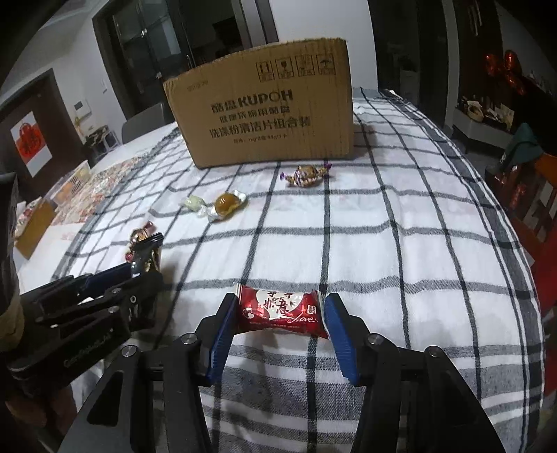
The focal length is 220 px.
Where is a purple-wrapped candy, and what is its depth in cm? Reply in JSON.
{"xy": [306, 175], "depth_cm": 21.7}
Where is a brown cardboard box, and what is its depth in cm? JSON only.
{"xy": [264, 122], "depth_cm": 22.7}
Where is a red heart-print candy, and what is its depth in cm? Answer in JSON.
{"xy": [282, 310], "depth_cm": 11.2}
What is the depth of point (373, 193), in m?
0.20
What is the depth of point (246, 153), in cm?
27.0
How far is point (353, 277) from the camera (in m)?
0.15
